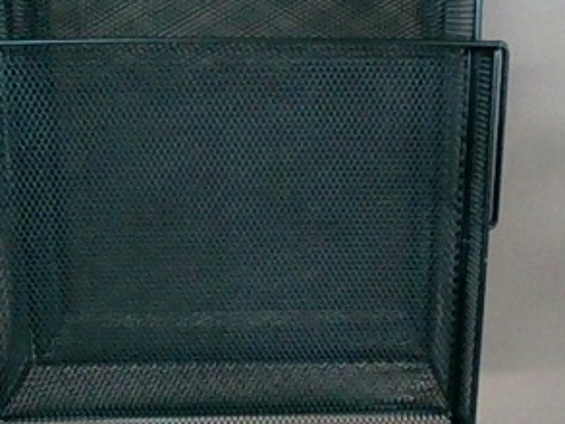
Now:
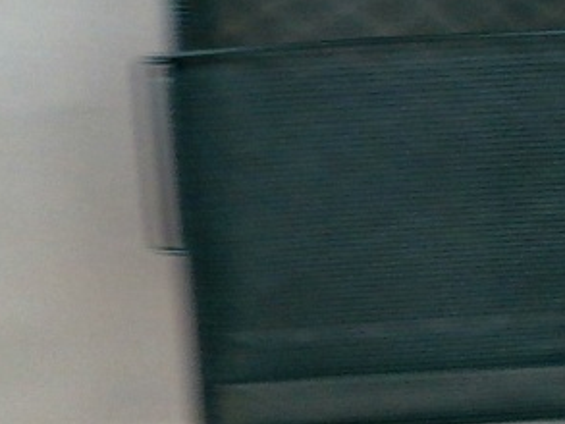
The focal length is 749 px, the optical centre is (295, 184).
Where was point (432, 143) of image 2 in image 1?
[262, 138]
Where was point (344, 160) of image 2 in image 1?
[174, 151]
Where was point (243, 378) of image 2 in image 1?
[63, 359]
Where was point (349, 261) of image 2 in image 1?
[179, 249]
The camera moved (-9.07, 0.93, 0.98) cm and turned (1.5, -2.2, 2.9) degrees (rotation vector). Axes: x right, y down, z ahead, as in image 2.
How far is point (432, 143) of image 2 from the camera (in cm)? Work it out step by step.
In image 1: (262, 138)
Lens distortion: small
Without the rotation = (262, 138) rotated by (-1.5, 2.2, -2.9) degrees = (289, 159)
Disparity in x = 289 − 432 = -143 px
Pixels from centre = 289 − 295 = -6 px
Depth = (focal length × move right − pixels from centre × move ahead) / disparity = (749 × (-9.07) − (-6) × 0.98) / (-143) = (-6793.43 − (-5.88)) / (-143) = -6787.55 / (-143) = 47.5 cm
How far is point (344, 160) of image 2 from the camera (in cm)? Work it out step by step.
In image 1: (174, 151)
Lens distortion: small
Without the rotation = (174, 151) rotated by (-1.5, 2.2, -2.9) degrees = (202, 176)
Disparity in x = 202 − 344 = -142 px
Pixels from centre = 202 − 295 = -93 px
Depth = (focal length × move right − pixels from centre × move ahead) / disparity = (749 × (-9.07) − (-93) × 0.98) / (-142) = (-6793.43 − (-91.14)) / (-142) = -6702.29 / (-142) = 47.2 cm
